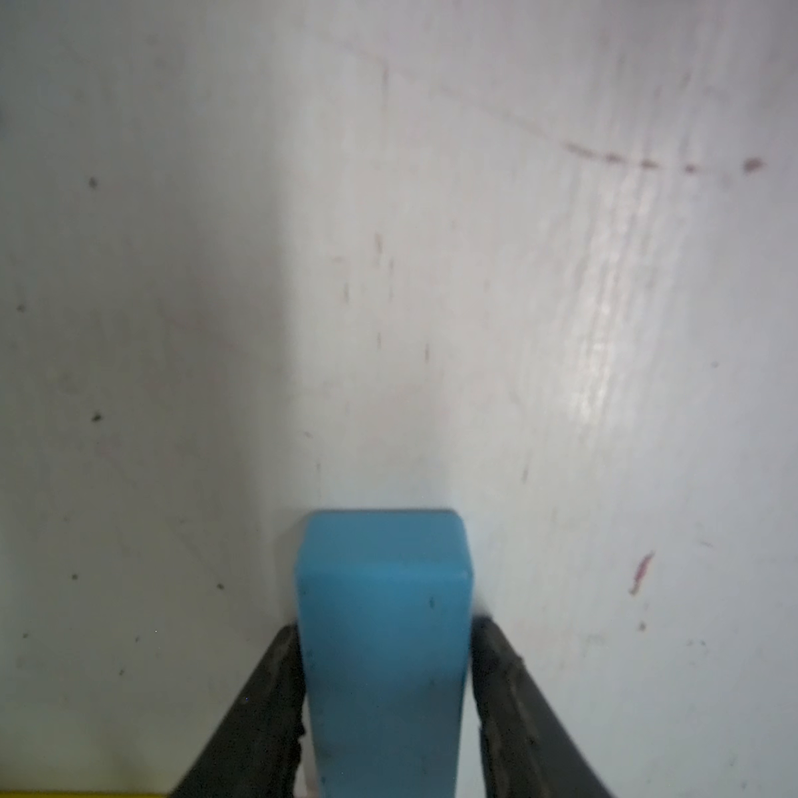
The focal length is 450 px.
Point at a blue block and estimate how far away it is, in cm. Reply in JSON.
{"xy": [383, 566], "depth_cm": 7.1}
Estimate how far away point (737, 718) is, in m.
0.104
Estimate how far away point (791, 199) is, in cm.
6.1
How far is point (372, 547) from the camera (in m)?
0.074
